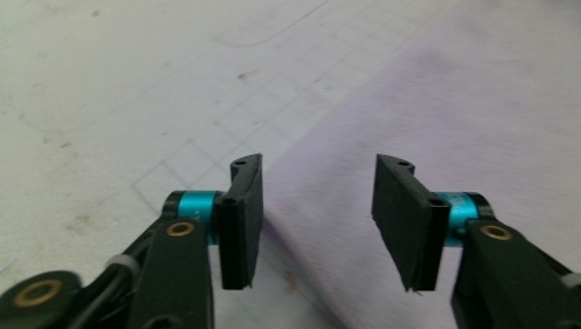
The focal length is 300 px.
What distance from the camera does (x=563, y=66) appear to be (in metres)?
0.21

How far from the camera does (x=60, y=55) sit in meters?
0.22

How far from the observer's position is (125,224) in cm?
14.7

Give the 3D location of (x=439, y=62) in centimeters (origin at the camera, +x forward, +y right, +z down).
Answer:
(21.3, 10.7, -7.4)

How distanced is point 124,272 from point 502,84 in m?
0.24

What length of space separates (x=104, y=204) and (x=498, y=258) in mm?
166

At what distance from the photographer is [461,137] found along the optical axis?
176 millimetres

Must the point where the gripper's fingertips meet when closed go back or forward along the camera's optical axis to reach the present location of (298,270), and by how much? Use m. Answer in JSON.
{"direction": "forward", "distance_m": 0.021}

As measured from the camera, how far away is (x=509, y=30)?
236 millimetres

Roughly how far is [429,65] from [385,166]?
0.500 ft

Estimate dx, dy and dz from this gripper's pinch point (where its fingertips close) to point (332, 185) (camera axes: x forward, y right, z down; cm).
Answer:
(4.5, 1.2, 0.4)

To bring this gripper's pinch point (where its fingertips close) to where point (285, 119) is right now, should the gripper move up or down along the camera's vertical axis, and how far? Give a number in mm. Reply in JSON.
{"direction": "up", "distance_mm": 35}

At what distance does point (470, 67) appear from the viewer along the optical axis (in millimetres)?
211

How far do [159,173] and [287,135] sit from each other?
0.07 metres

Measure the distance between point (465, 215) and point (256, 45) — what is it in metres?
0.19

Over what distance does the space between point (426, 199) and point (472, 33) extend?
223 mm

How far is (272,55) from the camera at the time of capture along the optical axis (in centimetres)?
21.4

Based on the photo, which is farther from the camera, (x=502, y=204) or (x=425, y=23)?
(x=425, y=23)

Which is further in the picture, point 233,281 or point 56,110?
point 56,110

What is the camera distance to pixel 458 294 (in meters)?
0.07

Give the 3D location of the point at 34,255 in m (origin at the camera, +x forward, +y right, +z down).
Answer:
(0.138, -0.120, 0.043)

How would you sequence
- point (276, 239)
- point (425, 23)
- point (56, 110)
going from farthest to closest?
1. point (425, 23)
2. point (56, 110)
3. point (276, 239)

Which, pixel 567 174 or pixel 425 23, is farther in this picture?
pixel 425 23

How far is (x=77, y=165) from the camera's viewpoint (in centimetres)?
16.6

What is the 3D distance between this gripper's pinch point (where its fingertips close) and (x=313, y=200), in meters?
0.04

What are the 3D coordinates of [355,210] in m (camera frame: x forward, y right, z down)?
(0.151, 0.033, 0.023)

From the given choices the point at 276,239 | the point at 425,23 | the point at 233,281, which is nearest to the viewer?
the point at 233,281
